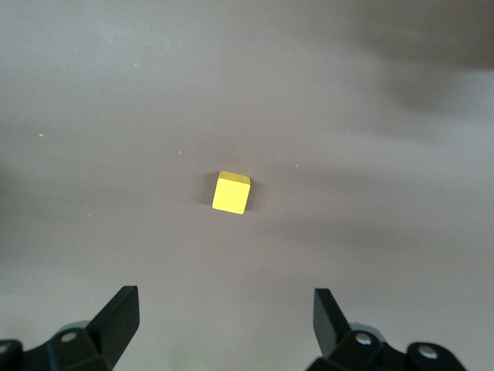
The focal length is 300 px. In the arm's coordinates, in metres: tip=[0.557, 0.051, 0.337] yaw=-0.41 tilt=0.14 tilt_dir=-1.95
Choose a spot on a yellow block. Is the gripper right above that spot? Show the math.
Yellow block: pixel (231, 192)
Going straight down, the gripper lands at: (239, 170)
Gap right in the picture ≈ -0.011 m
Gap up in the picture ≈ -0.025 m
Picture right, in the arm's axes = (cos(yaw), sin(yaw)) = (cos(-0.41), sin(-0.41)) = (0.917, -0.399)
Picture up, in the arm's axes = (-sin(yaw), cos(yaw)) = (0.399, 0.917)
Move = gap right × picture right + gap up × picture up = -0.011 × (0.917, -0.399) + (-0.025) × (0.399, 0.917) = (-0.020, -0.019) m
New position = tip + move = (0.557, 0.051) + (-0.020, -0.019) = (0.537, 0.032) m
Length of the move = √((-0.020)² + (-0.019)²) = 0.028 m
Lined up (within 0.02 m)? 0.028 ≥ 0.02, so no
